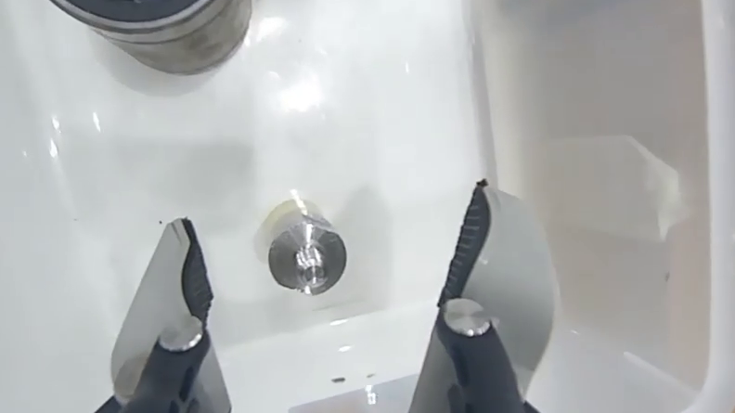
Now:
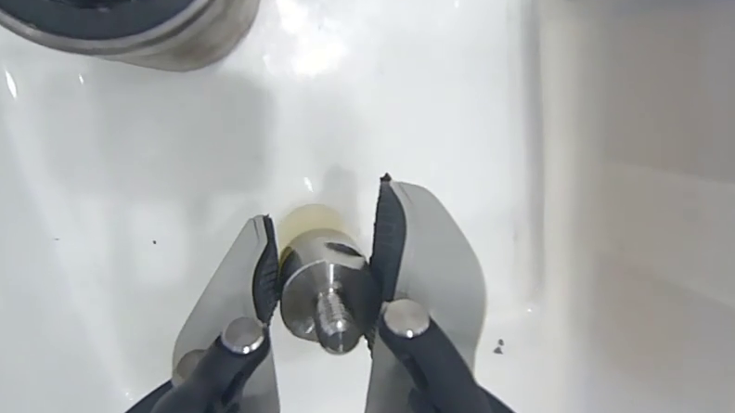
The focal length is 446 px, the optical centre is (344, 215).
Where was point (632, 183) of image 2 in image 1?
[561, 153]
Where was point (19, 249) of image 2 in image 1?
[42, 230]
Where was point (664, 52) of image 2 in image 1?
[569, 42]
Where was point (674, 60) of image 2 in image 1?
[577, 47]
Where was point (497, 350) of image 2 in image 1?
hidden
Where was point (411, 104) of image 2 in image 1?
[378, 102]
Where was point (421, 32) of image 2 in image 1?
[384, 43]
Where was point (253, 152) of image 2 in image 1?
[246, 144]
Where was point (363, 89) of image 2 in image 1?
[337, 90]
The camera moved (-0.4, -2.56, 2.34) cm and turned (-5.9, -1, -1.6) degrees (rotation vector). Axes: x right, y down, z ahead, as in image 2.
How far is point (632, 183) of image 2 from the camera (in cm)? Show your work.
Match in image 1: (561, 153)
Lens distortion: too large to triangulate
Depth by eye ≈ 12.5 cm
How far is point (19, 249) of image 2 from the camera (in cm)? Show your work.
Match in image 1: (42, 230)
Lens distortion: small
With the camera's turn undone = (42, 230) rotated by (5.9, 1, 1.6) degrees = (53, 176)
Shift in y = 176 − 249 = -73 px
Pixels from centre = 176 − 215 = -39 px
Depth = (focal length × move down − pixels from centre × move ahead) ÷ shift = (446 × (-2.56) − (-39) × 2.34) ÷ (-73) = (-1141.76 − (-91.26)) ÷ (-73) = -1050.5 ÷ (-73) = 14.4 cm
